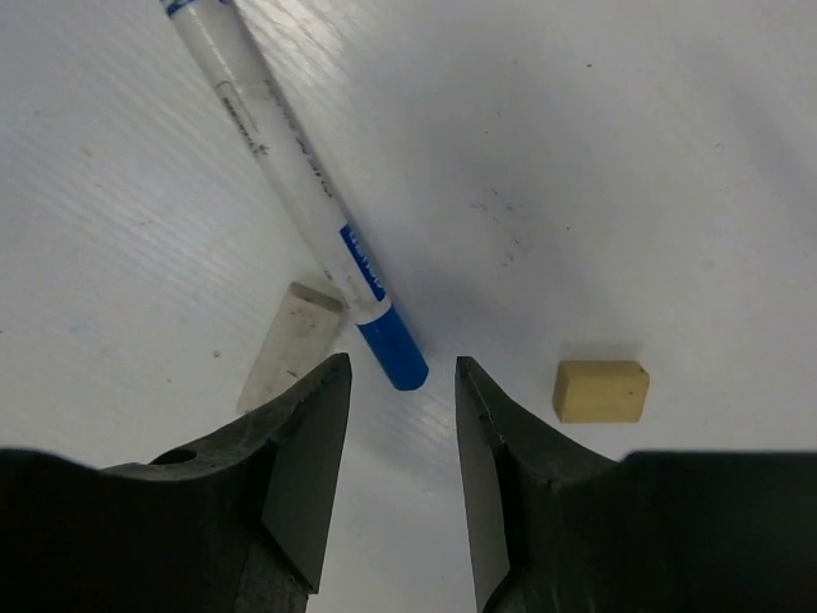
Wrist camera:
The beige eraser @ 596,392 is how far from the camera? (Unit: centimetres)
Approx. 19.1 centimetres
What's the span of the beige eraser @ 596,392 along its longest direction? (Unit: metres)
Approx. 0.035 metres
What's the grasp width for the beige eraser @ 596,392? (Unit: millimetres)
Approx. 24 millimetres
